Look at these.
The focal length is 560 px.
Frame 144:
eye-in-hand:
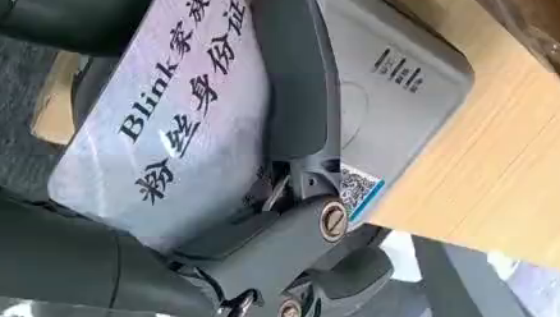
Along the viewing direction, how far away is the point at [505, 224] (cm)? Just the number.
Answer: 31.0
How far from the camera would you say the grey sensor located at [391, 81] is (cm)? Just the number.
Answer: 19.5
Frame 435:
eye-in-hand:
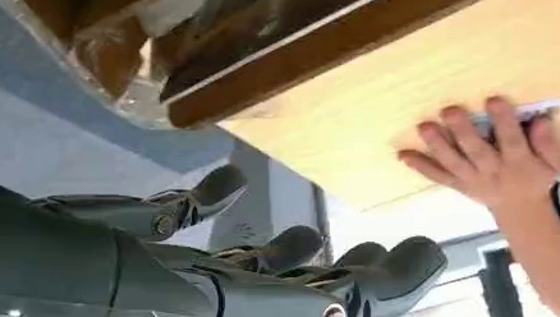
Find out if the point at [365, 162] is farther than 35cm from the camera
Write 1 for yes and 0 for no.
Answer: 1
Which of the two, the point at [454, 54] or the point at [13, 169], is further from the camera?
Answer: point at [13, 169]
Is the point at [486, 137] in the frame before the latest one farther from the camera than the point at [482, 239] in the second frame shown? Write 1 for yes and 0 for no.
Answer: 0
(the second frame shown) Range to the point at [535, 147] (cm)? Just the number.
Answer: 49.2
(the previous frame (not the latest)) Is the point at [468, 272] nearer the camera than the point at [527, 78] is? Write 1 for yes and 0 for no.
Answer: 0
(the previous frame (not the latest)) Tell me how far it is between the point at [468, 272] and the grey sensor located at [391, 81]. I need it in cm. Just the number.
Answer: 129.0
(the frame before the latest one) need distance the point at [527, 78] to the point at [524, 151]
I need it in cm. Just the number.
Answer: 4.6
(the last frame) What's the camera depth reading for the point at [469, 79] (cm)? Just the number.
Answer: 41.4
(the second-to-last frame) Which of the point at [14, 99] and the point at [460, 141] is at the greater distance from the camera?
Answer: point at [14, 99]
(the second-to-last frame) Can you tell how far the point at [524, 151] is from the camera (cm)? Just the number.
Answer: 27.8
